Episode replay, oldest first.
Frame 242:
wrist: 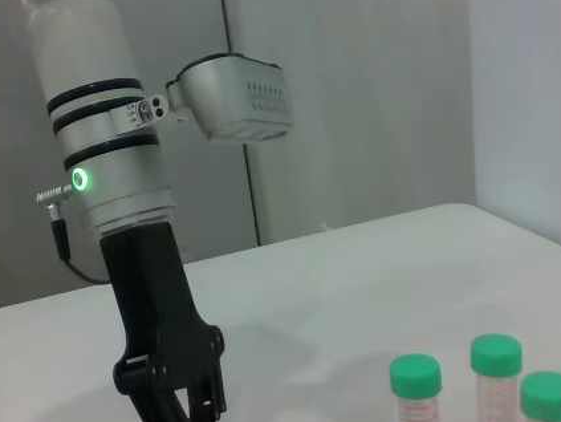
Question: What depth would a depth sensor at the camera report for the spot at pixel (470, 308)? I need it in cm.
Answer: I'd estimate 68 centimeters.

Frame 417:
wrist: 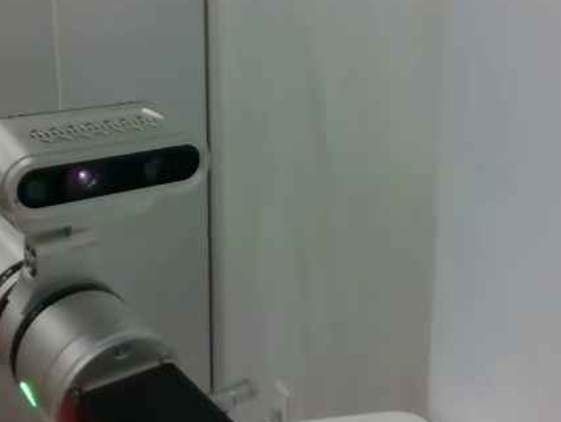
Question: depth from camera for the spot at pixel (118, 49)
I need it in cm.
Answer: Depth: 215 centimeters.

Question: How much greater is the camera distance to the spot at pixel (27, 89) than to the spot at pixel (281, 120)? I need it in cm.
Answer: By about 37 centimeters.

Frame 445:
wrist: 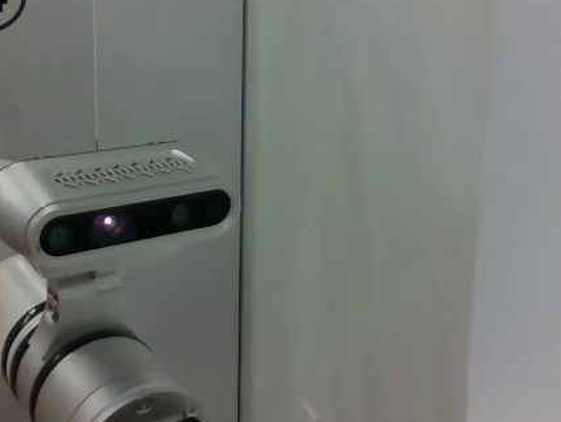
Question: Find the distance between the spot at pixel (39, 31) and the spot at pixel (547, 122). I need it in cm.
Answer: About 166 centimeters apart.

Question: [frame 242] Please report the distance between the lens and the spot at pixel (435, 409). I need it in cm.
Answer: About 34 centimeters.

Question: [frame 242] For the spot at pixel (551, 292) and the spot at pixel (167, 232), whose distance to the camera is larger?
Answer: The spot at pixel (551, 292) is further away.

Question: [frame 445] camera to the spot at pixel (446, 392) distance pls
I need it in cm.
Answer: Somewhere near 122 centimeters.

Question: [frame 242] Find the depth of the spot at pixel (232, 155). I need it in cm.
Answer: About 240 centimeters.

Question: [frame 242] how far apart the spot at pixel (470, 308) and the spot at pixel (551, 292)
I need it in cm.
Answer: Best guess: 7 centimeters.

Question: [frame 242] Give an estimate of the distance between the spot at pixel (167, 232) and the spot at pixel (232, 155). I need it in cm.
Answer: roughly 195 centimeters

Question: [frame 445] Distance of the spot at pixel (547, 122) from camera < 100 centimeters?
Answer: yes

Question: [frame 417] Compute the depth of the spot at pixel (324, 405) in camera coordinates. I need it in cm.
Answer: Its depth is about 160 centimeters.

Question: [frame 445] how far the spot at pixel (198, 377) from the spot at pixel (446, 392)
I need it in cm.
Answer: I get 125 centimeters.

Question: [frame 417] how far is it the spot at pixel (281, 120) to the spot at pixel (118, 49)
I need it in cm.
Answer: Best guess: 65 centimeters.

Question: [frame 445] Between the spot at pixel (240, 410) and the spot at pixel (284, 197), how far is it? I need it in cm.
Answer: They're about 76 centimeters apart.

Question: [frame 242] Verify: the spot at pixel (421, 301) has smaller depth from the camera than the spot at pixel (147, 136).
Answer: no

